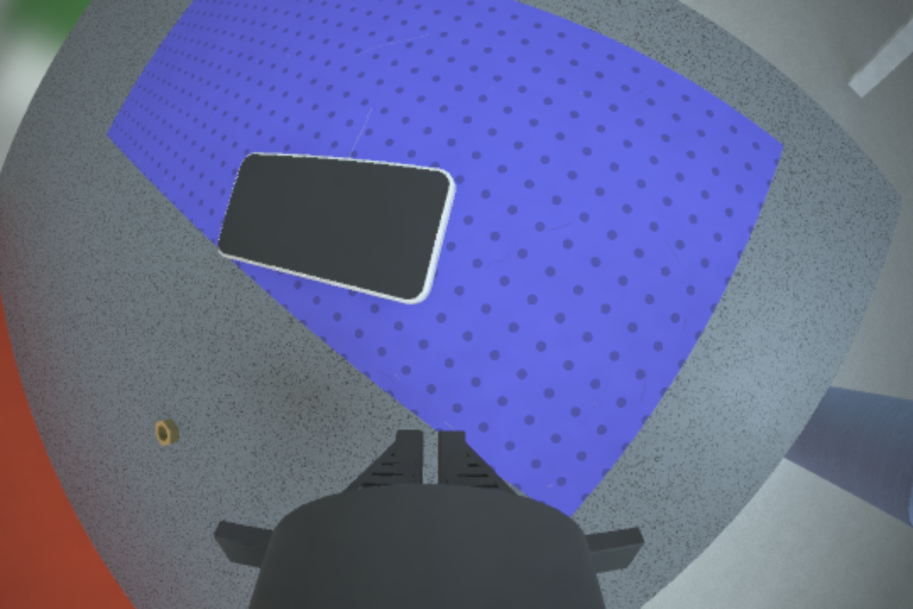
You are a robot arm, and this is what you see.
<question>How far forward of the tool tip is the nut, along the tool axis? Use a full sentence.</question>
<answer>Depth-wise, along the approach, the nut lies in front of the fingers by 3.8in.</answer>
<question>What is the projected distance from the fingertips to the phone along the approach direction? Use a full sentence.</question>
<answer>In the pointing direction, the distance still to close between the jaws and the phone is 5.0in.</answer>
<question>How far must the end effector travel sideways and vertically to aim directly at the phone? Use a full sentence.</question>
<answer>In the plane perpendicular to the gripper's axis, the tool must move to align with the phone by 2.1in to the left and 1.6in up.</answer>
